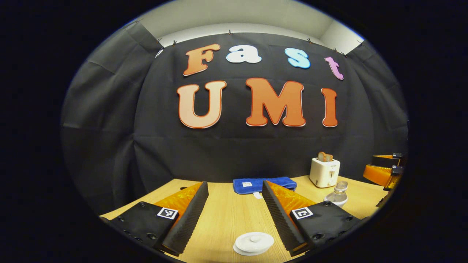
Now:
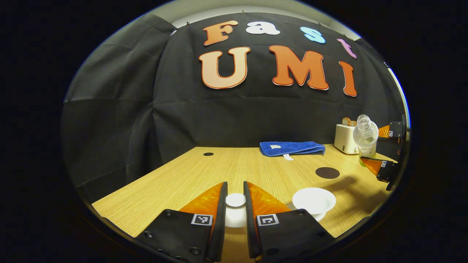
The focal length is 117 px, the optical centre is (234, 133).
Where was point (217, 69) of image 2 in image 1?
[193, 107]
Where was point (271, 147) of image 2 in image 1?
[243, 184]
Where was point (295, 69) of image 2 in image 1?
[270, 106]
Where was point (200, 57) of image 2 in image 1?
[178, 91]
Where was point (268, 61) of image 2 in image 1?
[244, 97]
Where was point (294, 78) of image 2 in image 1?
[268, 117]
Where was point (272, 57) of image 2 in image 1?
[248, 93]
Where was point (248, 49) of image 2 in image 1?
[224, 83]
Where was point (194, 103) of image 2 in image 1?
[171, 140]
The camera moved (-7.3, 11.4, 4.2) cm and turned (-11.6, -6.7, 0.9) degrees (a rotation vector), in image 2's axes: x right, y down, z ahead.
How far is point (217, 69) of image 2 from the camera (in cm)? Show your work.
In image 1: (193, 107)
Lens distortion: too large to triangulate
Depth ≈ 57.9 cm
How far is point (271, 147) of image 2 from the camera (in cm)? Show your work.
In image 1: (243, 184)
Lens distortion: too large to triangulate
Depth ≈ 61.5 cm
